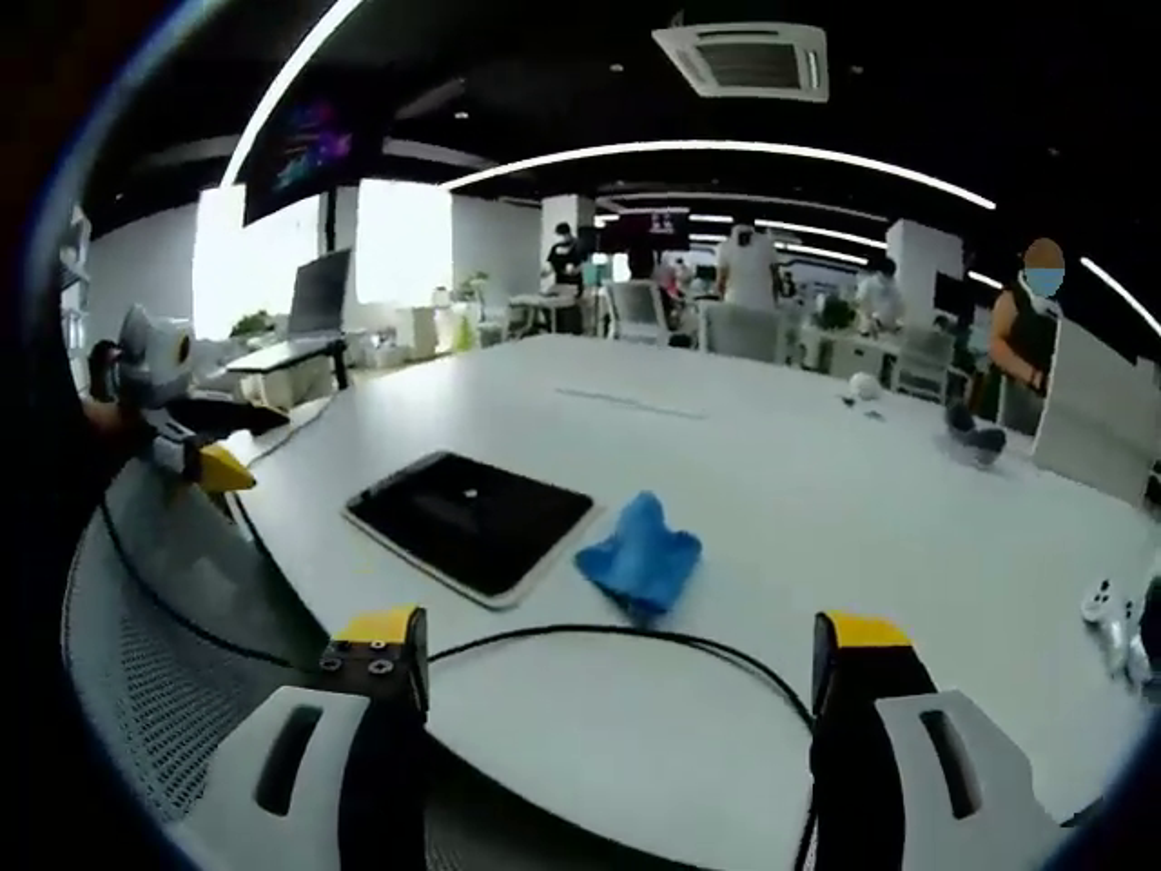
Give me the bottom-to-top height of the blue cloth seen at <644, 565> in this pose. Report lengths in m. 0.036 m.
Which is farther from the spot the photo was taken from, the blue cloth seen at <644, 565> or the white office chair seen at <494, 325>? The white office chair.
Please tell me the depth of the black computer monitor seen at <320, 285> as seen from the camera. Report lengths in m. 0.779 m.
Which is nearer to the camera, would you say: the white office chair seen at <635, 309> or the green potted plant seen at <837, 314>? The white office chair.
